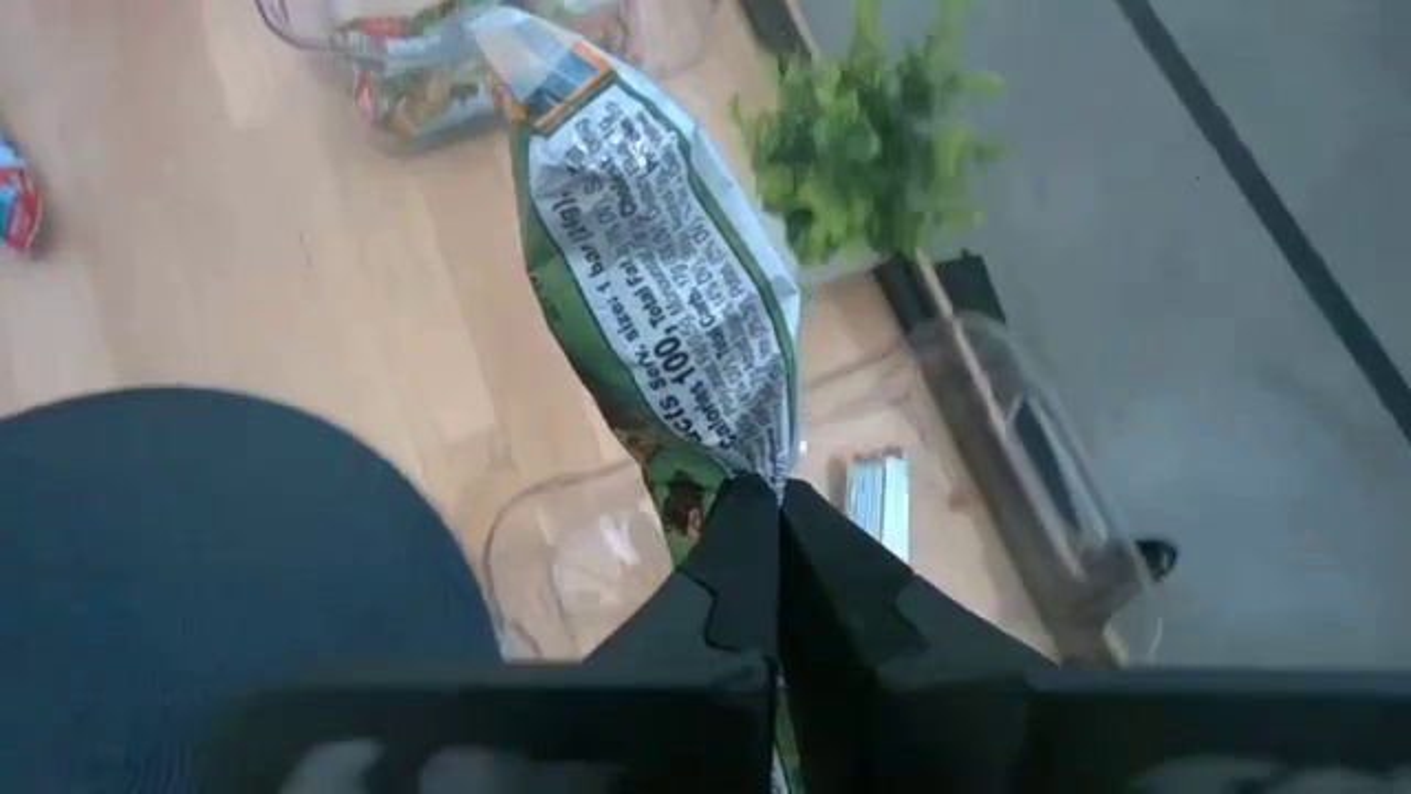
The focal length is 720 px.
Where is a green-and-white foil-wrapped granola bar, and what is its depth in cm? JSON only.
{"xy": [653, 243], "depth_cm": 10.0}
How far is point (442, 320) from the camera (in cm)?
41.4
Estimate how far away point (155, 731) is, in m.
0.343
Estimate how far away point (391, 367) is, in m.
0.405
